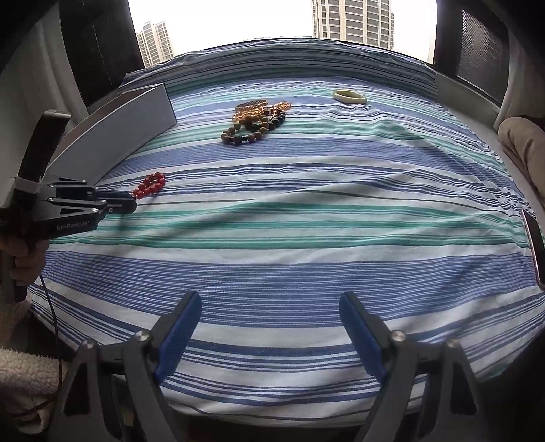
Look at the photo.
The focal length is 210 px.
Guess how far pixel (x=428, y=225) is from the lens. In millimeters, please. Approximately 174 mm.
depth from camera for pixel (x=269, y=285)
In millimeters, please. Pixel (x=269, y=285) sits about 157 mm away.
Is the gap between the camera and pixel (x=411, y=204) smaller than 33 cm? yes
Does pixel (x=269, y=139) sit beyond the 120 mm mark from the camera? yes
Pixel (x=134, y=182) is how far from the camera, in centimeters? It's about 26.0 cm away.
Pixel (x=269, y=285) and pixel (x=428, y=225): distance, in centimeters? Straight line: 17.4 cm.
